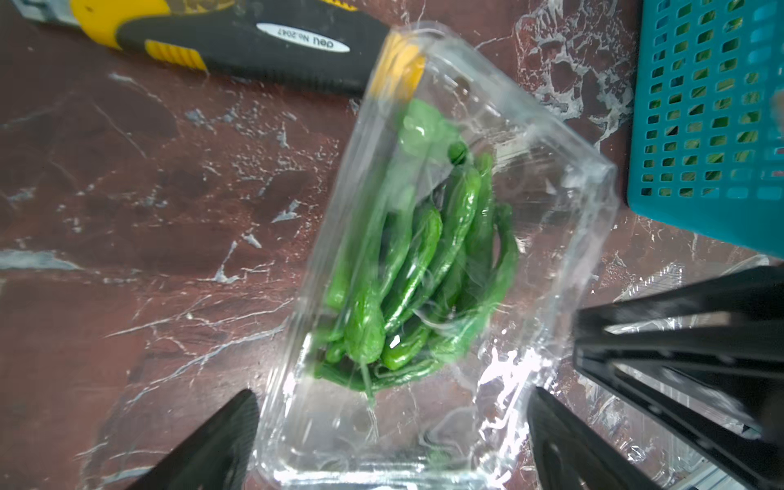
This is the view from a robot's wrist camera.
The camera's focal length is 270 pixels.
Taken left-right from the claw, the knife @ (254, 45) is located fifty-six millimetres left.
Taken left-right from the claw, the peppers @ (423, 262) is located sixteen millimetres right.
In the pointing direction, the distance still to close between the jaws and the knife @ (254, 45) is seventy-three millimetres.
